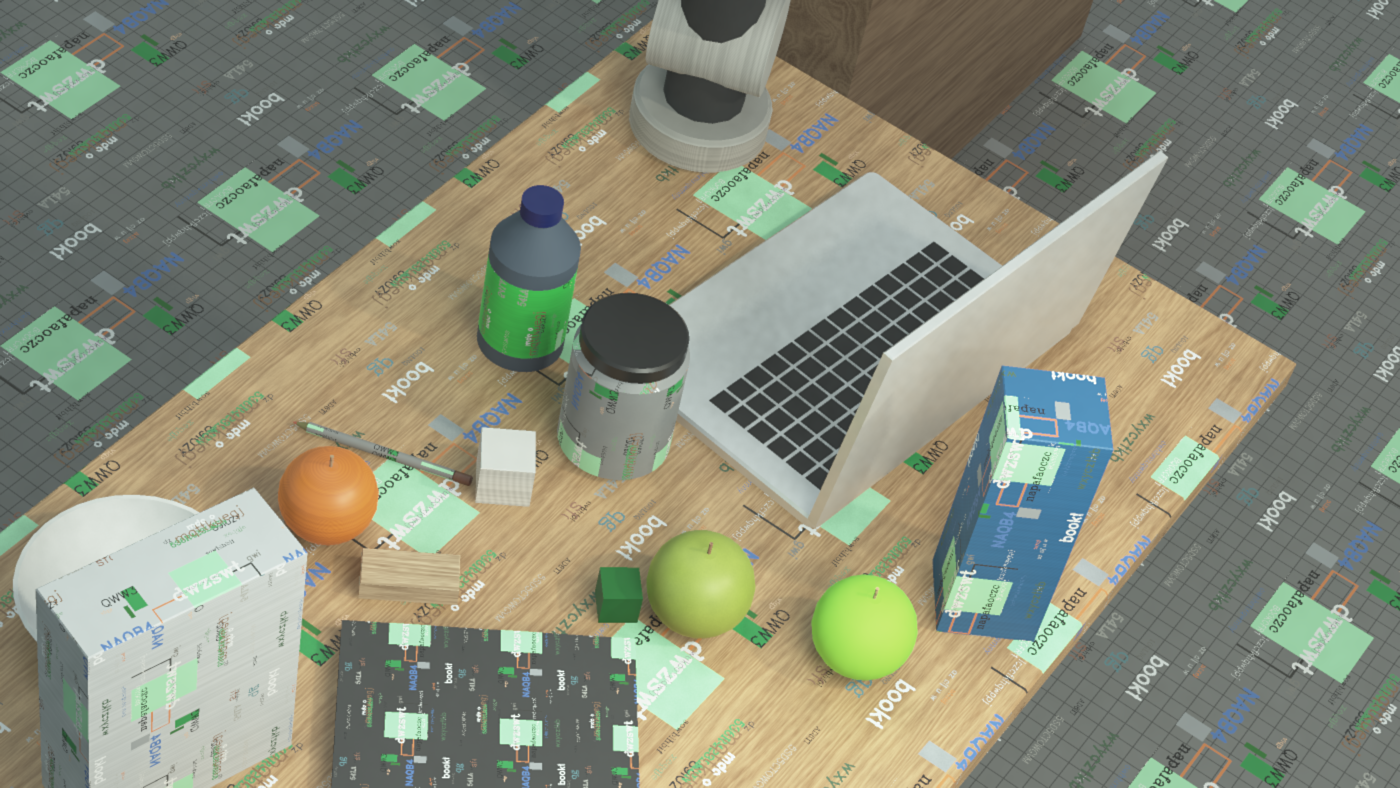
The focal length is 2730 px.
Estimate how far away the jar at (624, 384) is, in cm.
197.1
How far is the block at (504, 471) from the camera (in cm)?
189.3
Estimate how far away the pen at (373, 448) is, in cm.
194.6
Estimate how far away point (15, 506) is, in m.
2.77
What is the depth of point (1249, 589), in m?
2.95
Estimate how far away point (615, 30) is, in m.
3.40
